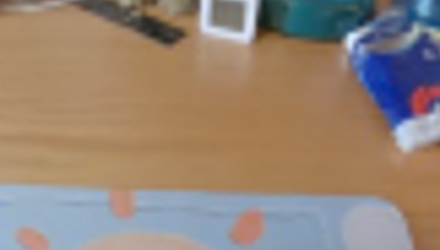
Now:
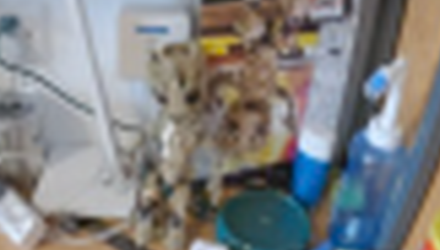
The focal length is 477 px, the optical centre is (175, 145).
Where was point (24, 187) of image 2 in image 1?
out of view
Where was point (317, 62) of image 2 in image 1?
out of view
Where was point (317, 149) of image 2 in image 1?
out of view
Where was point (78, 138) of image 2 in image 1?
out of view
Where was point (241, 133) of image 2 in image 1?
out of view
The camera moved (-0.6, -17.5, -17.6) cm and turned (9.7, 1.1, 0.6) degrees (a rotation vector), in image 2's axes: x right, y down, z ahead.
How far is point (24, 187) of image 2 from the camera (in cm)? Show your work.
Same point in image 1: out of view, so can't triangulate
Estimated depth ≈ 66.5 cm
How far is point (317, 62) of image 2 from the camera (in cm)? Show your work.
Same point in image 1: out of view, so can't triangulate
Estimated depth ≈ 56.1 cm
